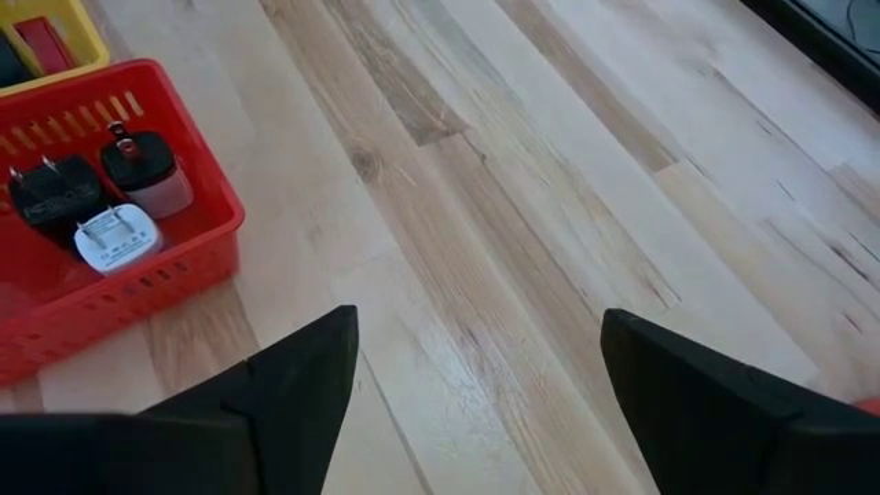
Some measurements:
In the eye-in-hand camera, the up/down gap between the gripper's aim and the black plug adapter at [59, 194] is 0.01 meters up.
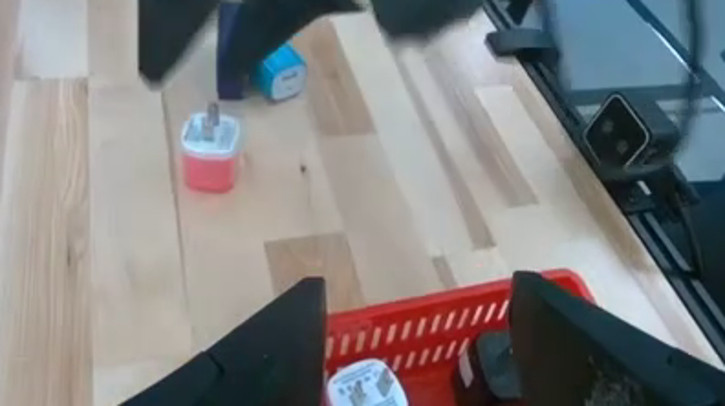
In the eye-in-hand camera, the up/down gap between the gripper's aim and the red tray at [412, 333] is 0.09 meters down.
